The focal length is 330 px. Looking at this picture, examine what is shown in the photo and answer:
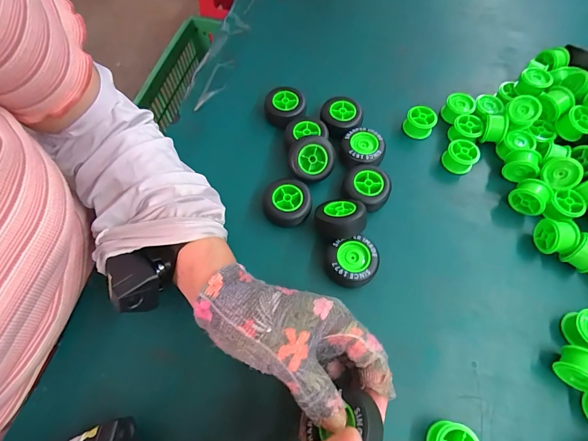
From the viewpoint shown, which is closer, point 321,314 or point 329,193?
point 321,314

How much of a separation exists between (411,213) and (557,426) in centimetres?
21.8

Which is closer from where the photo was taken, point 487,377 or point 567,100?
point 487,377

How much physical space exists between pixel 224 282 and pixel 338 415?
114mm

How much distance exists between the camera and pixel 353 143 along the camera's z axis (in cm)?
37.6

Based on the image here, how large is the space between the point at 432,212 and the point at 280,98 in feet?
0.722

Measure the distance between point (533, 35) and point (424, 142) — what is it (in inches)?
12.02

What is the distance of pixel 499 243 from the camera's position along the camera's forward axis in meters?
0.347

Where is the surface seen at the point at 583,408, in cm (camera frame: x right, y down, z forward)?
(24.2, 15.8, 28.0)

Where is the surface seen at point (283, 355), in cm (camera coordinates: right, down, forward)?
(-0.7, 8.4, 20.8)

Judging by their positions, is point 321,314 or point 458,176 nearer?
point 321,314

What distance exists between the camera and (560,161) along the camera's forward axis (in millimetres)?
346

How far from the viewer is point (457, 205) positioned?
366 mm

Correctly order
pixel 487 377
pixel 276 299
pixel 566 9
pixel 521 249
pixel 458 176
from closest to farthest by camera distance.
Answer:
1. pixel 276 299
2. pixel 487 377
3. pixel 521 249
4. pixel 458 176
5. pixel 566 9

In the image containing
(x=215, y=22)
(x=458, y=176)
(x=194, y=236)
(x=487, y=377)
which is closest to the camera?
(x=194, y=236)

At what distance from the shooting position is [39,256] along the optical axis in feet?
0.750

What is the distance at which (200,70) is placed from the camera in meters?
0.454

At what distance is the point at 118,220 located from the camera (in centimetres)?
29.2

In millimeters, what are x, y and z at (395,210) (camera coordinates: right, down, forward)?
(112, -11, 368)

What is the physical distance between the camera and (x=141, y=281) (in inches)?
9.56

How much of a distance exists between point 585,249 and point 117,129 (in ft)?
1.457

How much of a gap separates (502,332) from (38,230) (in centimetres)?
38.2

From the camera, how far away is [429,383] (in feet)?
0.950
